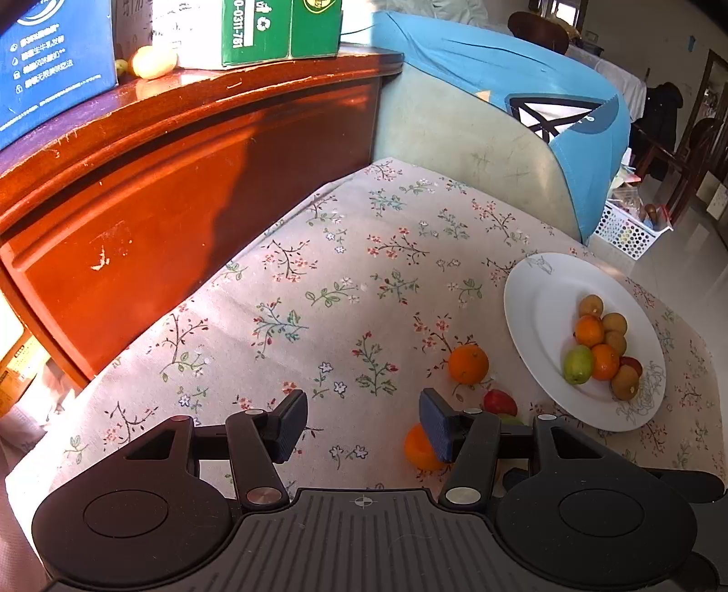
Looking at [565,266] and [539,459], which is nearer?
[539,459]

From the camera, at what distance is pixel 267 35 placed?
17.8 cm

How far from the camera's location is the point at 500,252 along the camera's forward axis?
1.138ft

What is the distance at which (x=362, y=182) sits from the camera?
0.40m

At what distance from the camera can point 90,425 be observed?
179 mm

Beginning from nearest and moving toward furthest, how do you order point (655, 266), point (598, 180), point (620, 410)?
1. point (620, 410)
2. point (598, 180)
3. point (655, 266)

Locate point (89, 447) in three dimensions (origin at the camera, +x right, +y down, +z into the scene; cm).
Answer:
(-19.6, 9.4, 16.9)

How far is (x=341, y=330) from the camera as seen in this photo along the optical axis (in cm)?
26.6

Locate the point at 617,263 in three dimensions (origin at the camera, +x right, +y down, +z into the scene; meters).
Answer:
(0.949, -0.192, 1.014)

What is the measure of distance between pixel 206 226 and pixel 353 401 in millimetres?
189

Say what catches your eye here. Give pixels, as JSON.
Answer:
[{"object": "orange fruit", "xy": [421, 449]}]

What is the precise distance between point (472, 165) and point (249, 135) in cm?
28.9

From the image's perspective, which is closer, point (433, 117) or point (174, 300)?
point (174, 300)

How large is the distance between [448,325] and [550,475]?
0.724ft

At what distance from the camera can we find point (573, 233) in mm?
378

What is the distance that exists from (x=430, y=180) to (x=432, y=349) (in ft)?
0.83

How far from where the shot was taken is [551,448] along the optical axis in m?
0.07

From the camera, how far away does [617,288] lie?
316mm
